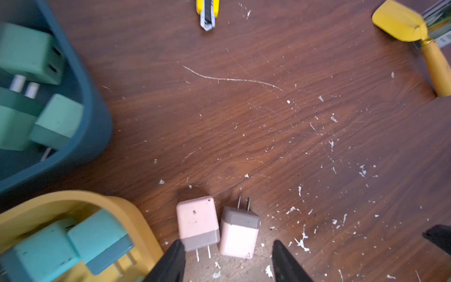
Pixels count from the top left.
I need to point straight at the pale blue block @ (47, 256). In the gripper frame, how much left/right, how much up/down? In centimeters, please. left 15.1 cm / down 4.4 cm
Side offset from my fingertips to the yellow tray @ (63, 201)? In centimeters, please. left 11.5 cm
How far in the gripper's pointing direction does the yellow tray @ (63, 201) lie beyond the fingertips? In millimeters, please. 23 mm
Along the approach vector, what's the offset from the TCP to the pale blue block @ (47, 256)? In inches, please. 0.8 in
